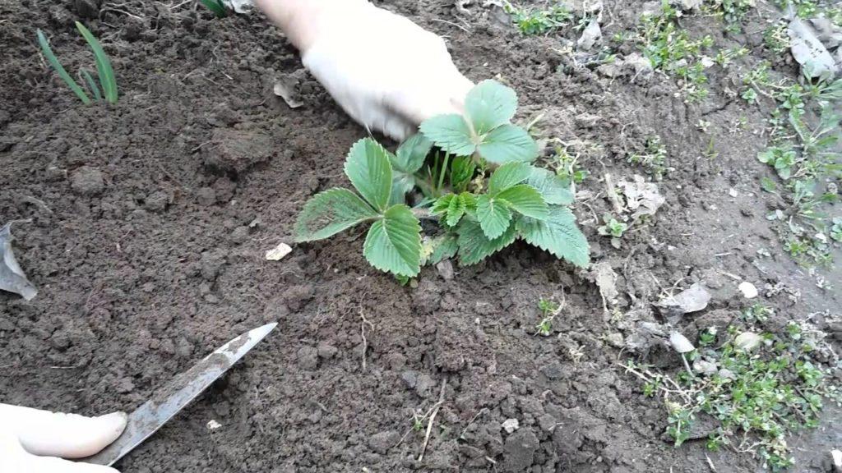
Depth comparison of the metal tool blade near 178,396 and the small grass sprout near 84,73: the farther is the small grass sprout.
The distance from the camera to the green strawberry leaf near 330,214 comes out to 0.58 m.
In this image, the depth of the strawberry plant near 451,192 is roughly 0.62 m.
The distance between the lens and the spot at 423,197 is 0.63 m.
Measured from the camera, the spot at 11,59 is 0.68 m away.
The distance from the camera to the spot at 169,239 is 0.61 m.
